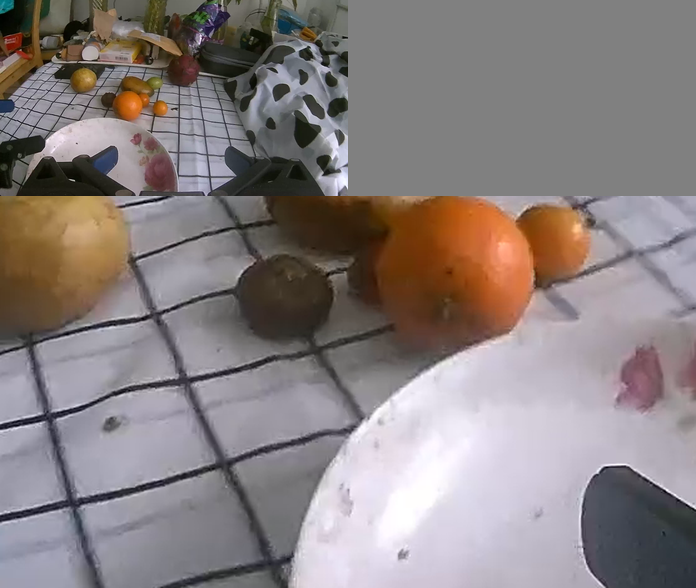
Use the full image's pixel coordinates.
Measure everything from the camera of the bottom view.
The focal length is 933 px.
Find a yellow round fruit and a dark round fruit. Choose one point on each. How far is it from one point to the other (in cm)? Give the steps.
Yellow round fruit: at (36, 250), depth ≈ 30.1 cm
Dark round fruit: at (284, 294), depth ≈ 31.7 cm
Gap in the image plane ≈ 8.3 cm
Depth gap = 31.7 − 30.1 = 1.6 cm
Total distance = √(gap in the image plane² + depth gap²) = √(8.3² + 1.6²) = 8.5 cm
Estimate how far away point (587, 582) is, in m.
0.224
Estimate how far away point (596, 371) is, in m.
0.269
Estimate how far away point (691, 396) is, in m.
0.265
